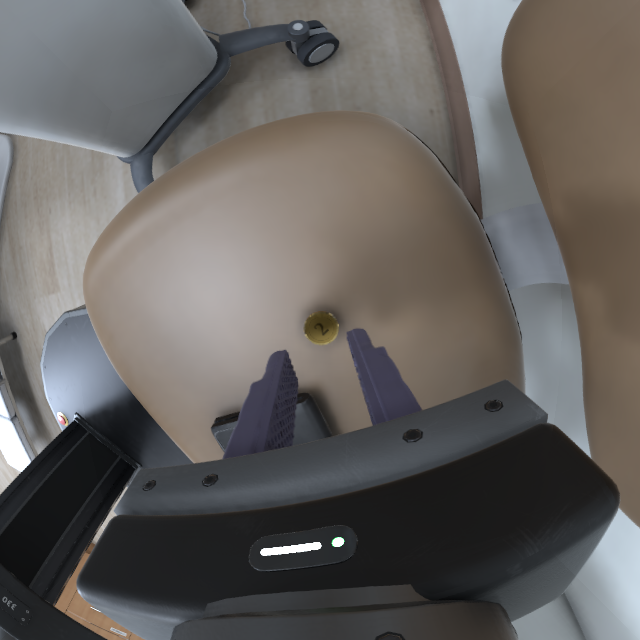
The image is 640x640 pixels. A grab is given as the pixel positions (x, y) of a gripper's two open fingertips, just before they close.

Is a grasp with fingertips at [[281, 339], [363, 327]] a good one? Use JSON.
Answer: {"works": true}

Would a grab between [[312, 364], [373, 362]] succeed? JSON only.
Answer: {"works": false, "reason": "misses"}

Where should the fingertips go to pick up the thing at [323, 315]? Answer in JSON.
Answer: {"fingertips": [[288, 326], [353, 325]]}

